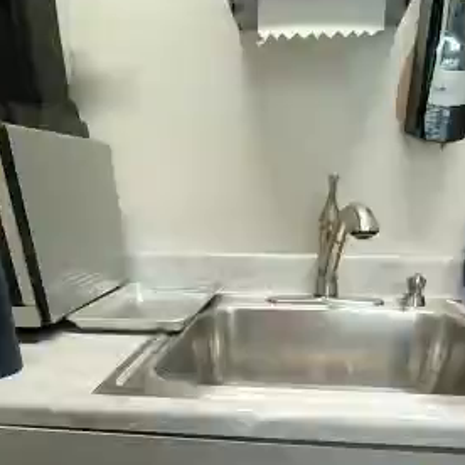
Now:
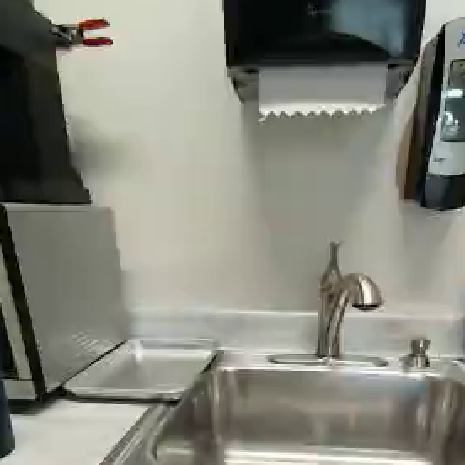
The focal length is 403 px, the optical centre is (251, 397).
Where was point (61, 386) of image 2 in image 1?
[64, 318]
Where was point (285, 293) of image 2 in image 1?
[284, 235]
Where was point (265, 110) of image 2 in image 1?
[264, 32]
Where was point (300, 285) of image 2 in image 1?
[299, 226]
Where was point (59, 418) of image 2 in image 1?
[64, 345]
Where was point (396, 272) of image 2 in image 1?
[395, 207]
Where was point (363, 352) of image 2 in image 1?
[361, 293]
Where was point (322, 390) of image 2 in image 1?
[320, 328]
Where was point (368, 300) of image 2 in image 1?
[365, 227]
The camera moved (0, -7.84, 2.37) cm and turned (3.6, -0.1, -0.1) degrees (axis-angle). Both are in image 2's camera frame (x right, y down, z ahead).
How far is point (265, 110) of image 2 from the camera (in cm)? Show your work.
In image 1: (264, 32)
Lens distortion: too large to triangulate
Depth by eye ≈ 65.1 cm
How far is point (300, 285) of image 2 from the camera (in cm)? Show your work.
In image 1: (299, 226)
Lens distortion: small
Without the rotation = (299, 226) rotated by (-3.6, 0.1, 0.1) degrees = (299, 255)
Parallax in y = 255 − 285 = -30 px
Pixels from centre = 255 − 397 = -142 px
Depth = (focal length × move down − pixels from centre × move ahead) ÷ parallax = (403 × (-7.84) − (-142) × 2.37) ÷ (-30) = (-3159.52 − (-336.54)) ÷ (-30) = -2822.98 ÷ (-30) = 94.1 cm
